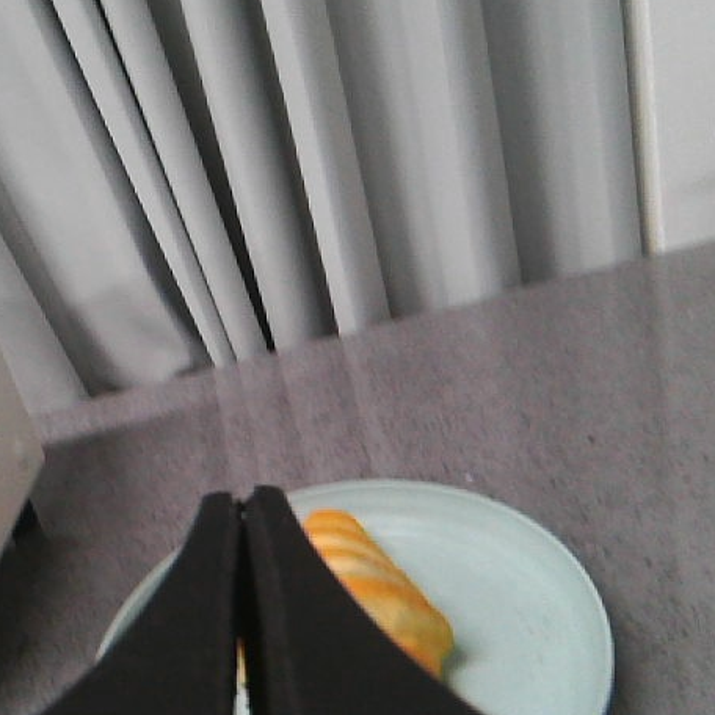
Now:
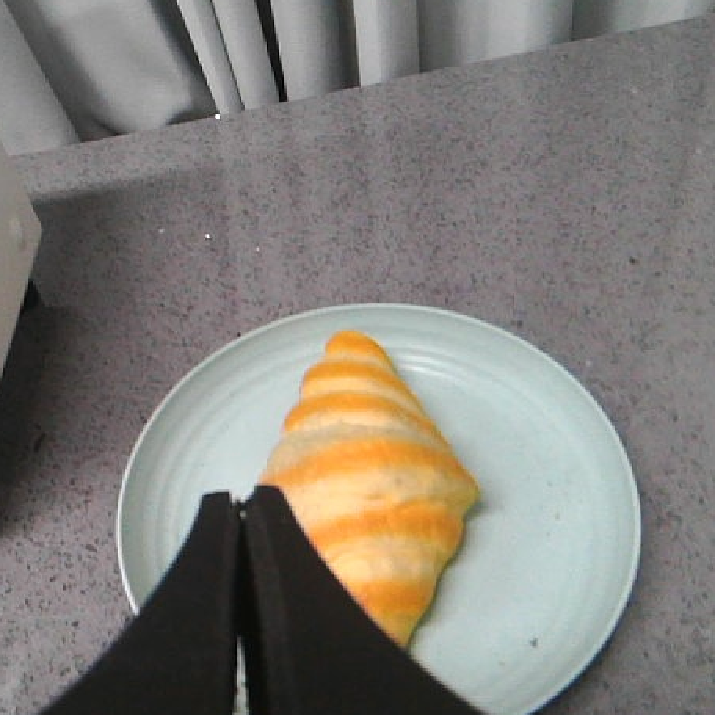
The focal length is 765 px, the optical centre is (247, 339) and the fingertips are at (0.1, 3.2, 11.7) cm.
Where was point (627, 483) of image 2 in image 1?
[602, 621]
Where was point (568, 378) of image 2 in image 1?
[539, 532]
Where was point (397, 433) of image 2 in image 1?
[362, 572]
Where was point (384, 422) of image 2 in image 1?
[351, 565]
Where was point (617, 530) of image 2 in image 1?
[595, 666]
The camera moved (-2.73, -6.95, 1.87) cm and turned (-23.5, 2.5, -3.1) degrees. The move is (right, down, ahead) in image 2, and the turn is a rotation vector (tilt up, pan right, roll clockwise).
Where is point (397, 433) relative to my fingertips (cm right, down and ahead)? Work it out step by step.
In image 1: (362, 572)
Lens distortion: small
Without the rotation = (362, 572) rotated by (23.5, -2.5, 3.1) degrees = (320, 255)
Shift in y = 255 - 433 = -178 px
Pixels from centre = 255 - 339 = -84 px
Depth = (focal length · move down - pixels from centre · move ahead) / shift = (765 · (-6.95) - (-84) · 1.87) / (-178) = (-5316.75 - (-157.08)) / (-178) = -5159.67 / (-178) = 29.0 cm
Right of the camera = (x - centre x) · depth / focal length = (397 - 247) · 29.0 / 765 = 5.7 cm
Down from the camera = (y - centre y) · depth / focal length = (433 - 339) · 29.0 / 765 = 3.6 cm
Offset = (right, down, depth) - fingertips = (5.7, 3.6, 29.0) - (0.1, 3.2, 11.7) = (5.6, 0.4, 17.3) cm
Between the fingers? no
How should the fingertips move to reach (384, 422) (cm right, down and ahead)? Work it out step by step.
In image 1: (351, 565)
Lens distortion: small
Without the rotation = (351, 565) rotated by (23.5, -2.5, 3.1) degrees = (310, 248)
Shift in y = 248 - 422 = -174 px
Pixels from centre = 248 - 339 = -91 px
Depth = (focal length · move down - pixels from centre · move ahead) / shift = (765 · (-6.95) - (-91) · 1.87) / (-174) = (-5316.75 - (-170.17)) / (-174) = -5146.58 / (-174) = 29.6 cm
Right of the camera = (x - centre x) · depth / focal length = (384 - 247) · 29.6 / 765 = 5.3 cm
Down from the camera = (y - centre y) · depth / focal length = (422 - 339) · 29.6 / 765 = 3.2 cm
Offset = (right, down, depth) - fingertips = (5.3, 3.2, 29.6) - (0.1, 3.2, 11.7) = (5.2, 0.0, 17.9) cm
Between the fingers? no
